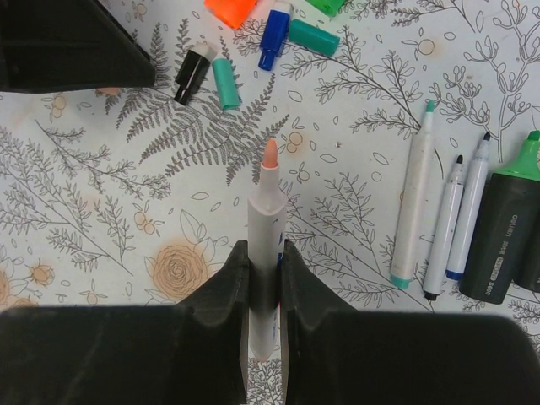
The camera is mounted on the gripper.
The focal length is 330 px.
Distance of the teal cap located at (229, 100) relative to the white-barrelled pen located at (452, 194)? Roughly is fine.
Straight line: 0.15 meters.
What is the length of the green cap located at (305, 34) at its widest or tallest, whichever is longer? Roughly is fine.
Somewhere around 0.03 meters.
